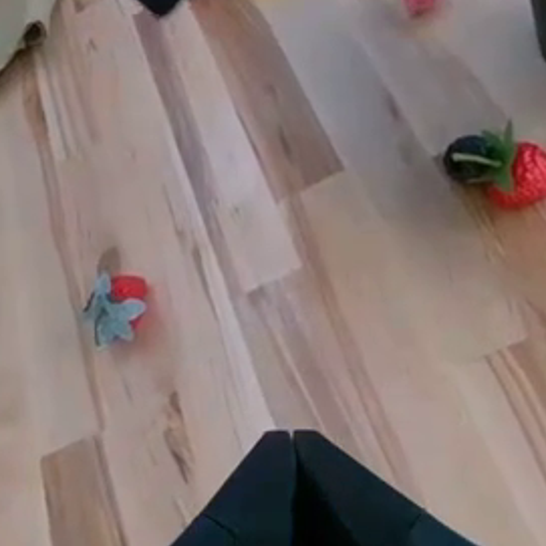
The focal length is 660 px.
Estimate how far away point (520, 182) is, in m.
0.306
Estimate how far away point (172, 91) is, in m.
0.446
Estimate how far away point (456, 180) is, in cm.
34.1
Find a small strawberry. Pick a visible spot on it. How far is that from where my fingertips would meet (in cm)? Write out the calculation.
Where the fingertips would meet: pixel (300, 457), depth ~ 10.9 cm
Small strawberry: pixel (113, 313), depth ~ 35.7 cm
Ahead = object depth - fingertip depth = 35.7 - 10.9 = 24.8 cm
Right of the fingertips ~ -7.8 cm
Down from the fingertips ~ -3.6 cm
Distance = sqrt(ahead**2 + right**2 + down**2) = sqrt(24.8**2 + (-7.8)**2 + (-3.6)**2) = 26.2 cm
